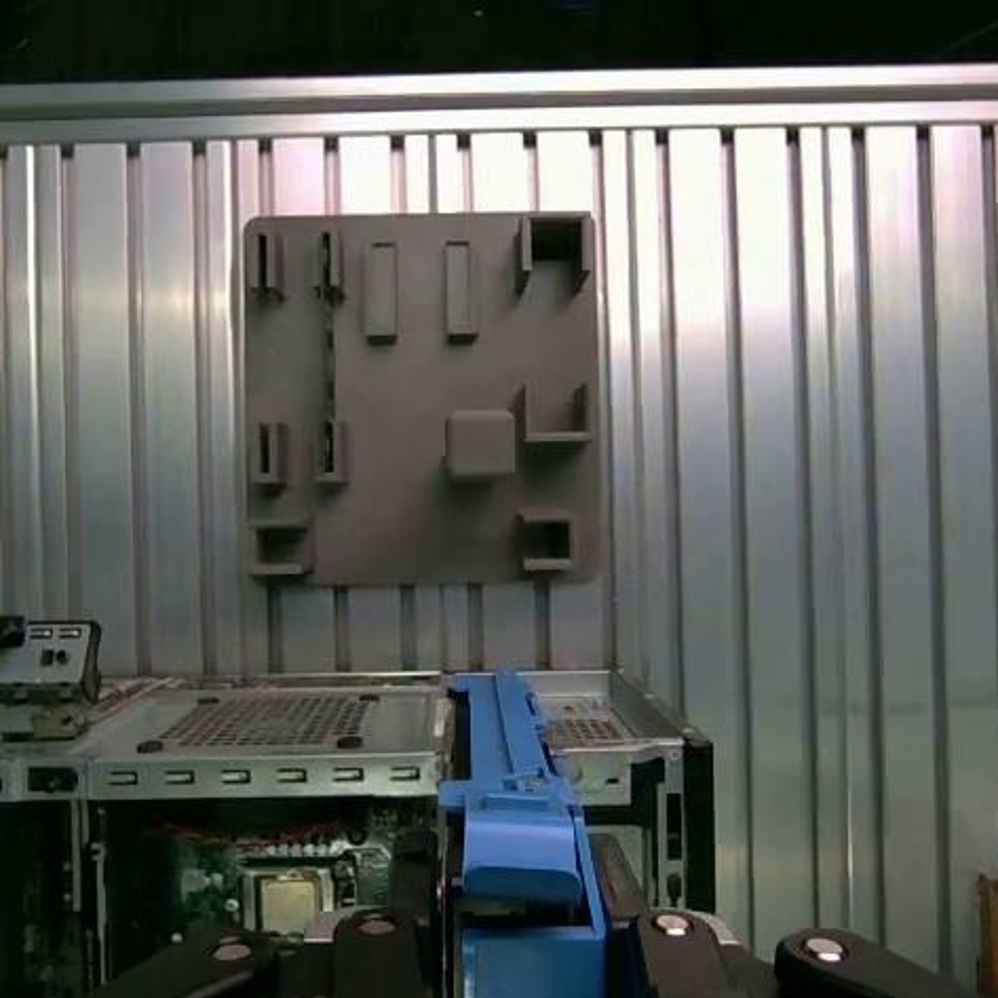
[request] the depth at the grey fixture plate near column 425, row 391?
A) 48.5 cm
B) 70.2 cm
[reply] A)
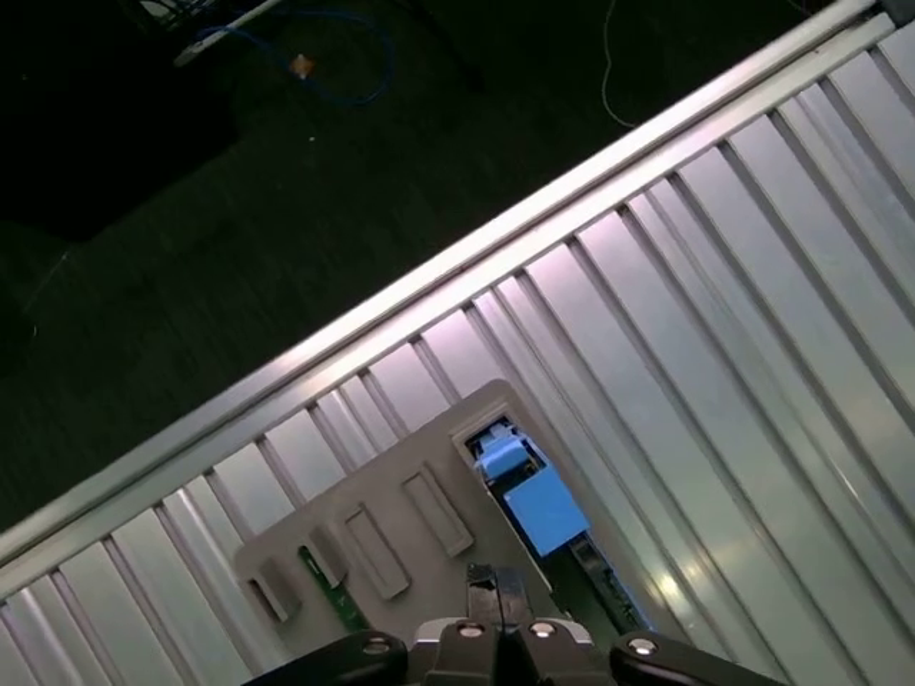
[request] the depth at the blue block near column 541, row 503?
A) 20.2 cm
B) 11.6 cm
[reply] A)
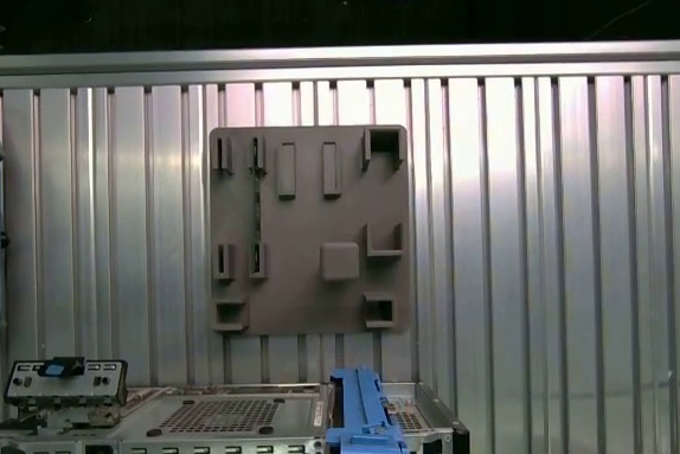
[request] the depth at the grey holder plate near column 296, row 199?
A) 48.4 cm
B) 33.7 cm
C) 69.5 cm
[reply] A)
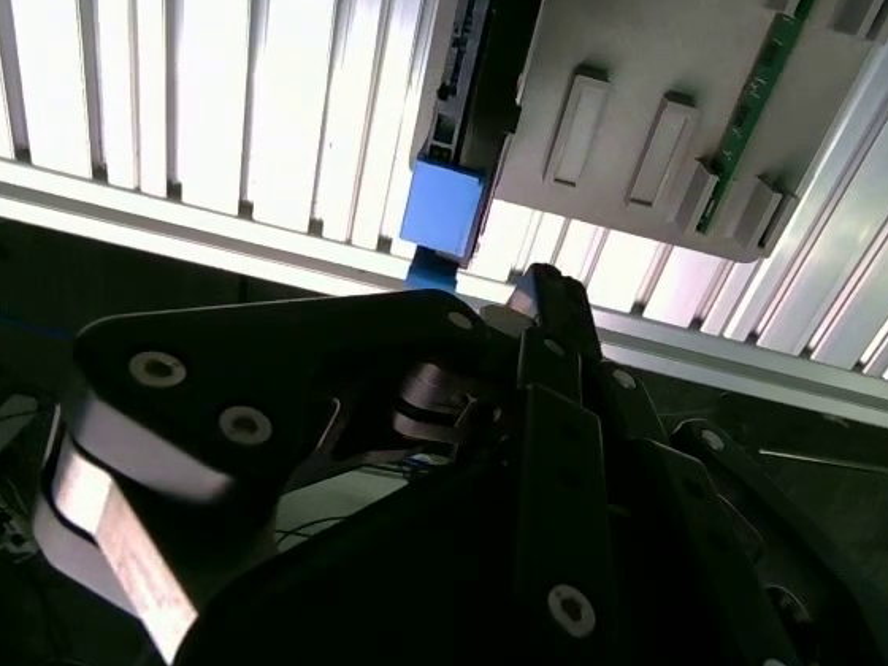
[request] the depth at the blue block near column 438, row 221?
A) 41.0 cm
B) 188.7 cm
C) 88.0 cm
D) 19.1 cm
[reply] D)
